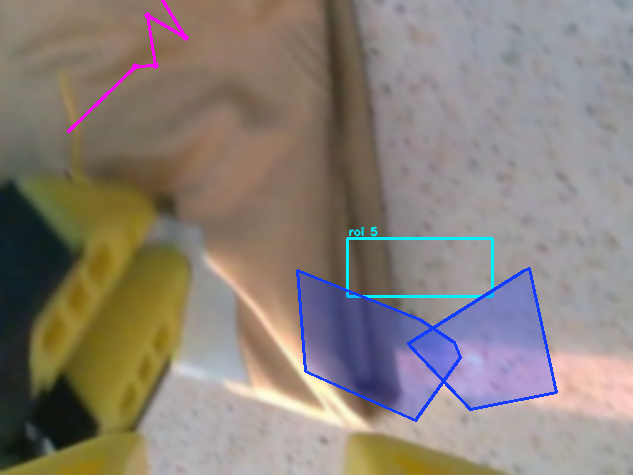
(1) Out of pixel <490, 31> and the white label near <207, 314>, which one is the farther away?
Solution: The white label near <207, 314>
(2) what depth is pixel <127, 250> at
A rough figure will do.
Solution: 19cm
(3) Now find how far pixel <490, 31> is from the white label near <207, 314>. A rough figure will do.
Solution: 13cm
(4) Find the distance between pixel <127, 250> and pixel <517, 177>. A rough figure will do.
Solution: 11cm
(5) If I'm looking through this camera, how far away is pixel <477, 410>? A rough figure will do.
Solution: 21cm
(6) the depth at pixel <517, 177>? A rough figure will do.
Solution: 18cm
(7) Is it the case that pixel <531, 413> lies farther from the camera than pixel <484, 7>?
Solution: Yes
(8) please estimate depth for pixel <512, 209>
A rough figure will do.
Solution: 18cm
